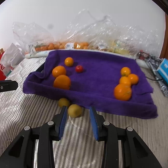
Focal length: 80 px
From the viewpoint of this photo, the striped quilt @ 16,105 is 166 mm away.
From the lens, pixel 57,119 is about 82 mm away.
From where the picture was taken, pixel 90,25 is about 323 mm away.
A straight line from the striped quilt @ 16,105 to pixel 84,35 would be 419 mm long.
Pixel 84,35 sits 354 mm from the camera.
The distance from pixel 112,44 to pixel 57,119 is 353 mm.
